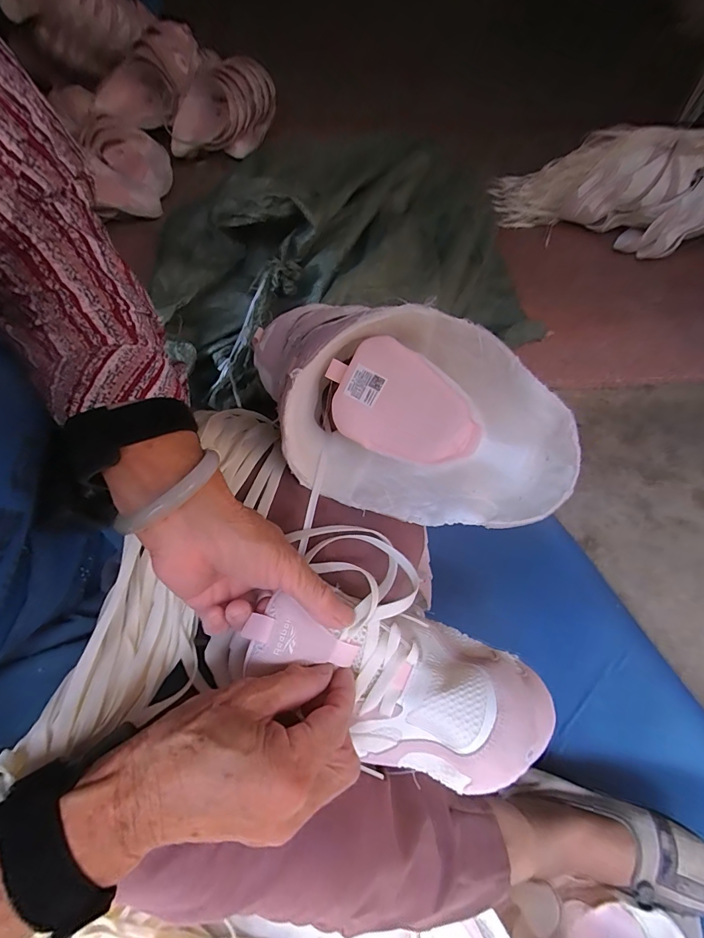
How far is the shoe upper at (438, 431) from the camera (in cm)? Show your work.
Opposite edges: (278, 421), (575, 421)
Actual size ≈ 22.6 cm
Apparent size = 575 - 278 = 297 px
Focal length ≈ 400 px
Distance = focal length · actual size / apparent size = 400 · 22.6 / 297 = 30.4 cm
